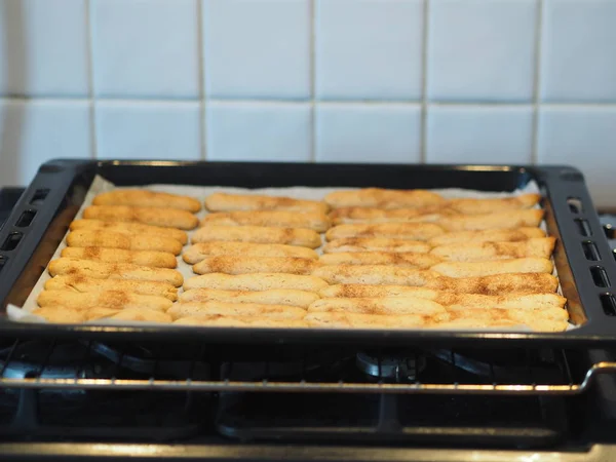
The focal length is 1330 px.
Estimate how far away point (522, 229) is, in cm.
90.9
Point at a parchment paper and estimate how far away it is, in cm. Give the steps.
Location: (200, 196)
Opposite edges: (7, 307), (533, 184)
Size in pixels = sqrt((533 - 7)^2 + (307 - 184)^2) = 540 px
Actual size ≈ 39.0 cm
Distance = focal length * actual size / size in pixels = 1330 * 39.0 / 540 = 96.1 cm
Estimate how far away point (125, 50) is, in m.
1.00
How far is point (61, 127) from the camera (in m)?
1.02
